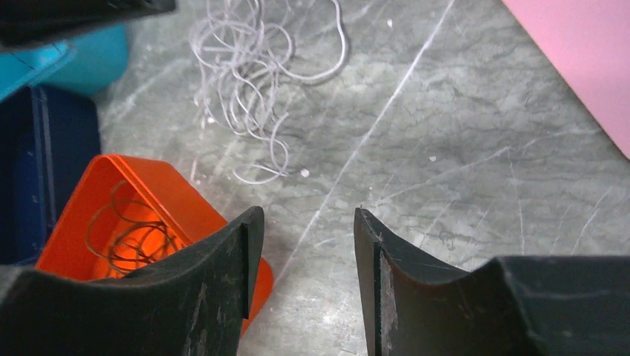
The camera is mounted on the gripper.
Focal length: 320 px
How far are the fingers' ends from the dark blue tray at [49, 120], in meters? Around 0.330 meters
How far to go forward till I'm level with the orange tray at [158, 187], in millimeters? Around 83 millimeters
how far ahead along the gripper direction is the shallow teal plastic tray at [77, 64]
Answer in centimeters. Around 21.6 centimeters
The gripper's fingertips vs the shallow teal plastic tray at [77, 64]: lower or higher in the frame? Lower
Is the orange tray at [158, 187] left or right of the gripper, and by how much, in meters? Left: 0.130 meters
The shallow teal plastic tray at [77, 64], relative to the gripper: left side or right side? Left
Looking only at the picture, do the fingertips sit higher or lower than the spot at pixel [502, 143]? Lower
